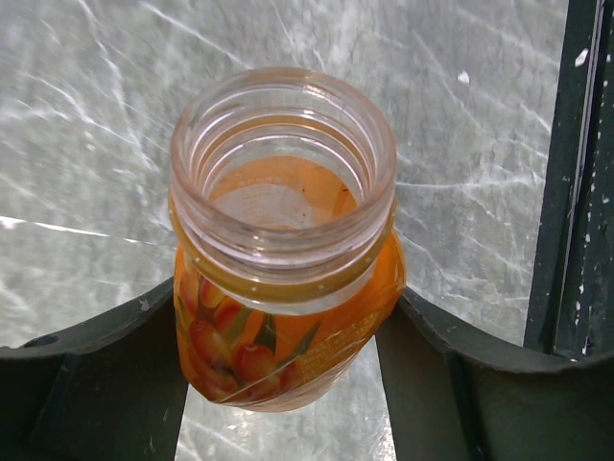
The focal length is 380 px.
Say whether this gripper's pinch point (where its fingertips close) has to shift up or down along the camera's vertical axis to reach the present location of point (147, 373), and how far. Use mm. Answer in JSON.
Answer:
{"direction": "down", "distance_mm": 17}

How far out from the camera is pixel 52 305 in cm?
29.6

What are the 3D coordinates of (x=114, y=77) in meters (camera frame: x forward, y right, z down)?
(0.309, -0.159, -0.129)

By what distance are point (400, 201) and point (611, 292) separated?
16.9cm

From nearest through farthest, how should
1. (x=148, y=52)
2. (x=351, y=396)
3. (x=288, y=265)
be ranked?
(x=288, y=265) < (x=351, y=396) < (x=148, y=52)

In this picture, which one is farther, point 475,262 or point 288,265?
point 475,262

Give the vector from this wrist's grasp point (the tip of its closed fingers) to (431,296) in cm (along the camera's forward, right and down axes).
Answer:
(13.4, 10.1, 3.0)

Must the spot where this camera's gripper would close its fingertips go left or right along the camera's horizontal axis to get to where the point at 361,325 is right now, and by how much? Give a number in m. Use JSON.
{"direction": "right", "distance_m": 0.021}

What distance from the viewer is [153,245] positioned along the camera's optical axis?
296 millimetres

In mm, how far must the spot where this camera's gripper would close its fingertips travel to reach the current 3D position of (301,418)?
179

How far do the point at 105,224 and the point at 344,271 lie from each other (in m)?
0.268

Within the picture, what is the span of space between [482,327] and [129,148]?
0.310 meters

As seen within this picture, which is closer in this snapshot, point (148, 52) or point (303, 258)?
point (303, 258)

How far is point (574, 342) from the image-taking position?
0.907 ft

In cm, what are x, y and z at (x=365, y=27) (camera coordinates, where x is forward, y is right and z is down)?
(30.2, 4.8, -16.6)

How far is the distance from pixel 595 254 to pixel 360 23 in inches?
10.05

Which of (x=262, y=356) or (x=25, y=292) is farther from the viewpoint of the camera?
(x=25, y=292)

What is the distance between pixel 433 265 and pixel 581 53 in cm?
20.8

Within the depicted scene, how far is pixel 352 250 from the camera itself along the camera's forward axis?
0.303 feet

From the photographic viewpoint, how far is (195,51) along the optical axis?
307mm

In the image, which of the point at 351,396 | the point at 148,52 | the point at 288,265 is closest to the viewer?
the point at 288,265

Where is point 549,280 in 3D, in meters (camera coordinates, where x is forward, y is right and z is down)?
(0.285, 0.187, 0.037)

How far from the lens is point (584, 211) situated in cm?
28.5

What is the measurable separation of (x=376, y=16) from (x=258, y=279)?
0.958 ft

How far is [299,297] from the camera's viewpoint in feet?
0.297

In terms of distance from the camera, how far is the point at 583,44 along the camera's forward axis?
0.973ft

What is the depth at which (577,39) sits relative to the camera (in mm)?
297
